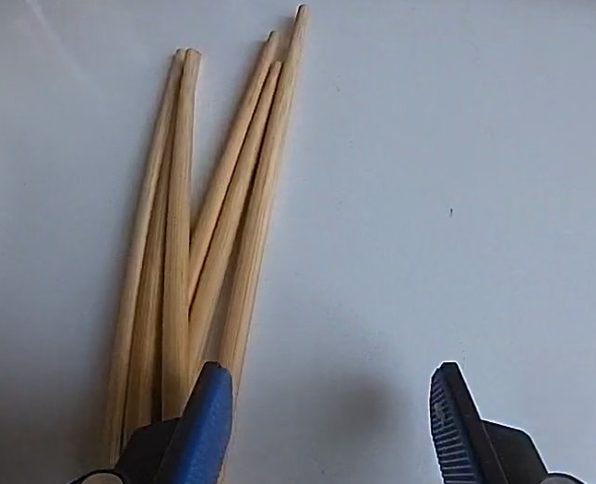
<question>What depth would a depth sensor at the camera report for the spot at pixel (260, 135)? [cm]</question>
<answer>I'd say 18.8 cm.</answer>
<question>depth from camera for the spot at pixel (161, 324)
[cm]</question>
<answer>The depth is 15.6 cm.</answer>
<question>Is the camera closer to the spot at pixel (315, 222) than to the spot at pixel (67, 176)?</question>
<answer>yes</answer>
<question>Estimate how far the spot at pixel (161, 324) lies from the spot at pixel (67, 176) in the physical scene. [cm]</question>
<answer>It's about 8.6 cm.</answer>
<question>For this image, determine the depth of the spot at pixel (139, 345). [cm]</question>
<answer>Approximately 15.3 cm.</answer>
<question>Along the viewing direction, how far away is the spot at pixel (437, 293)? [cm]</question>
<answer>Roughly 14.9 cm from the viewpoint.</answer>
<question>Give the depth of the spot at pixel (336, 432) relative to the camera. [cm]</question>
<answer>It's 13.7 cm away.</answer>
